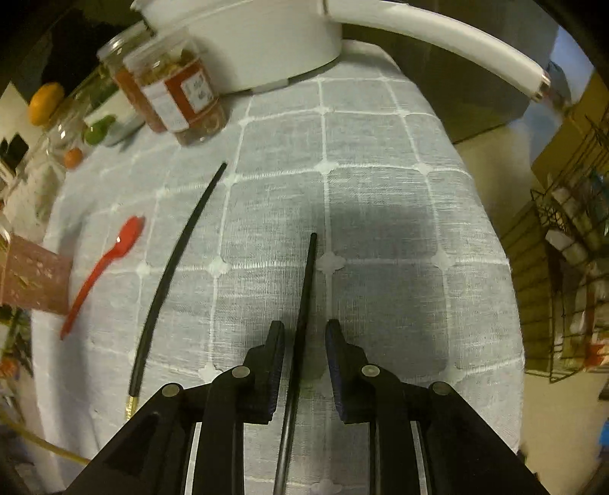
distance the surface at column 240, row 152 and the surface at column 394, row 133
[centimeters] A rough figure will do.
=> 13cm
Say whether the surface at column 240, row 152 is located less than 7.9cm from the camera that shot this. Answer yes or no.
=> No
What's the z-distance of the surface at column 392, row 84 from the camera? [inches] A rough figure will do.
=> 7in
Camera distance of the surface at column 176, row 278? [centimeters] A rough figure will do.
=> 14cm
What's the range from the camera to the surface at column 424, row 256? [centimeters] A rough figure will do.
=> 13cm
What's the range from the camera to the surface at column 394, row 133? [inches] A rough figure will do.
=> 6in
